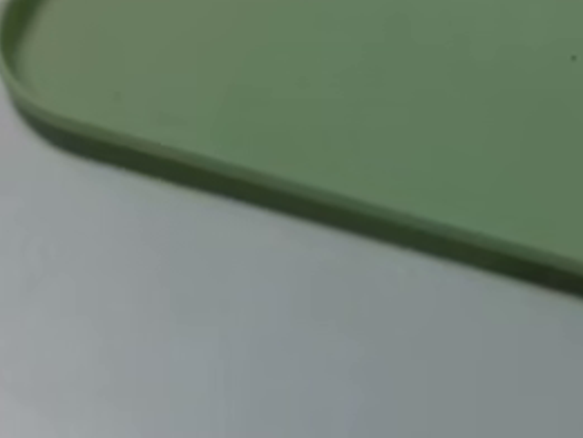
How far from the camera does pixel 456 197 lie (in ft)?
1.350

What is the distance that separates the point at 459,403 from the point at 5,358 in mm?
125

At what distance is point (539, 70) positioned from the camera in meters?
0.438

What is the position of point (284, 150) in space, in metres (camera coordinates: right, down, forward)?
(-0.002, -0.021, 0.418)

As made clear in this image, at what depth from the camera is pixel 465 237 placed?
0.399 metres

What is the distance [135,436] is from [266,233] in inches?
2.88

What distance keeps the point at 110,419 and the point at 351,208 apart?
9.3cm

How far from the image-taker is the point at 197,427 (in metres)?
0.372

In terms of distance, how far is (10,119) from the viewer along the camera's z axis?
1.386 feet

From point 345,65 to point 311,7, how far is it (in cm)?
2.6

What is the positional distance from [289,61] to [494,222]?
0.280 feet

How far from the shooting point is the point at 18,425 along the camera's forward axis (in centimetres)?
37.0

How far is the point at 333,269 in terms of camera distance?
1.310 feet

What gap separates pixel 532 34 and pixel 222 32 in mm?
102

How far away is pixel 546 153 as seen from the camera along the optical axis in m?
0.422

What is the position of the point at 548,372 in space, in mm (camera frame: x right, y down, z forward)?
(74, 44, 384)

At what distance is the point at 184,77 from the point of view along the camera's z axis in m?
0.431

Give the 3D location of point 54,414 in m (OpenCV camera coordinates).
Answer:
(-0.063, 0.053, 0.373)
